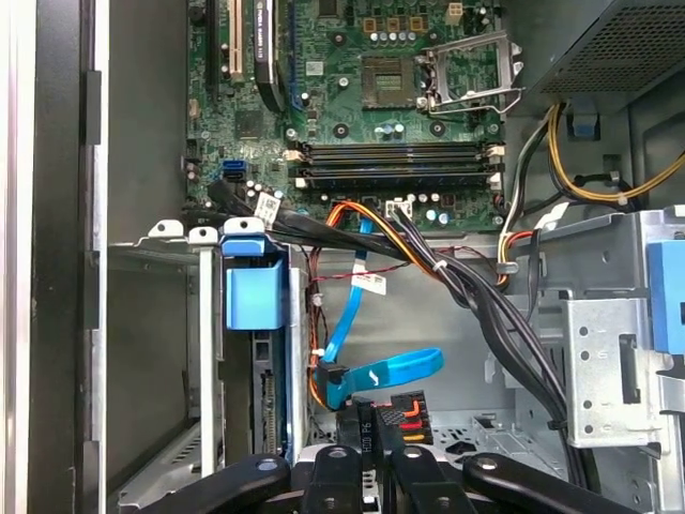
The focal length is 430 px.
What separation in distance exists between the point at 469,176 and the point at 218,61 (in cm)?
21.2

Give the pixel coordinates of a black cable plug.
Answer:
[419, 422]

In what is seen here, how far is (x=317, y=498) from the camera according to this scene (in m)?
0.088

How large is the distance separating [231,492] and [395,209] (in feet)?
0.760

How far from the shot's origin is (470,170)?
0.319 meters

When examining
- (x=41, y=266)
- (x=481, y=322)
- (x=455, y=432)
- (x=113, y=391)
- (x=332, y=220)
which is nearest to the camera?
(x=41, y=266)

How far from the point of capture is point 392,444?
0.413 feet

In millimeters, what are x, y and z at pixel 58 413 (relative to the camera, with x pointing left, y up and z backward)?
(109, -59, -163)

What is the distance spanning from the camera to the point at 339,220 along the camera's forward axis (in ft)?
0.957

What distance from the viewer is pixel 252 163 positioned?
1.074 ft

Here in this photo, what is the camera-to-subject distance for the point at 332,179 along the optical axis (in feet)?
0.989

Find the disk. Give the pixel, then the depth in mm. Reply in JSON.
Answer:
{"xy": [255, 320], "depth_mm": 181}

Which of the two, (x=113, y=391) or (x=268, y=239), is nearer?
(x=268, y=239)

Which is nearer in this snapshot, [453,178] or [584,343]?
[584,343]

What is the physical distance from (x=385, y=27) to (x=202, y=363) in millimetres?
290

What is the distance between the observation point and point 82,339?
16.9 cm

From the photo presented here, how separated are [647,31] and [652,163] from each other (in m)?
0.121

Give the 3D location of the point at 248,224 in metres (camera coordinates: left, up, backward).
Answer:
(0.039, 0.016, -0.183)

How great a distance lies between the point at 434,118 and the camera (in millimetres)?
329
